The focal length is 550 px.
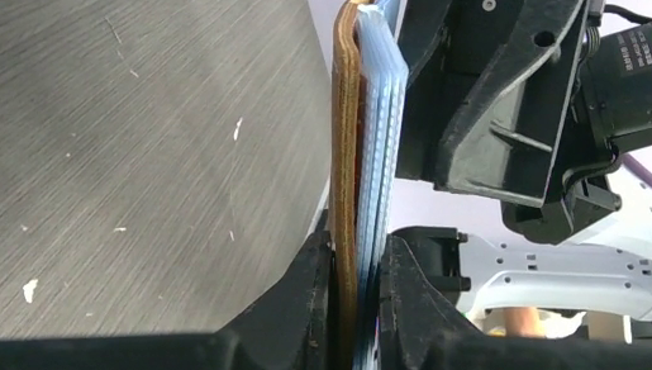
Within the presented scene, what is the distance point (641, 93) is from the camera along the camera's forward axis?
0.891 ft

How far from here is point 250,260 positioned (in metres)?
0.444

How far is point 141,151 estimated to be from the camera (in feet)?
1.092

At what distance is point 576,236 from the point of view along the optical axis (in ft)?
1.248

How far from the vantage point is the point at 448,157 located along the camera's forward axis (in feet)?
0.533

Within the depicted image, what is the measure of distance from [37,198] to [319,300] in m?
0.209

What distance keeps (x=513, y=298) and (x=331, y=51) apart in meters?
0.392

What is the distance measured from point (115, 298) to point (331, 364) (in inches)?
8.93

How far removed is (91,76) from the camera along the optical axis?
30.1cm

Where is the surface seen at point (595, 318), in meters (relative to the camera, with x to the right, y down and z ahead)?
(0.263, 0.130, 0.516)

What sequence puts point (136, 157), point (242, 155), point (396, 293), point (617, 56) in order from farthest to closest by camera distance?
point (242, 155), point (136, 157), point (617, 56), point (396, 293)

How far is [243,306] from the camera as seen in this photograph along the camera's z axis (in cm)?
42.6

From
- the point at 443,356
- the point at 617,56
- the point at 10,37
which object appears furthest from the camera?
the point at 617,56

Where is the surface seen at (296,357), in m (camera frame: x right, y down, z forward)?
(-0.003, 0.020, 0.064)

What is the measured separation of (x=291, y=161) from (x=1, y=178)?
1.091 feet

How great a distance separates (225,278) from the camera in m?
0.407

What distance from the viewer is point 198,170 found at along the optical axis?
15.36 inches

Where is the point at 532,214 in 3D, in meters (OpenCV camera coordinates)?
(0.130, 0.019, 0.335)

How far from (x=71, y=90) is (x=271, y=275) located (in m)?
0.248

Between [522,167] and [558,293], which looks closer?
[522,167]

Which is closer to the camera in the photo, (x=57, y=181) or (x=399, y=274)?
(x=399, y=274)

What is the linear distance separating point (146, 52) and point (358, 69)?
0.286 meters

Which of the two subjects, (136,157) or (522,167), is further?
(136,157)
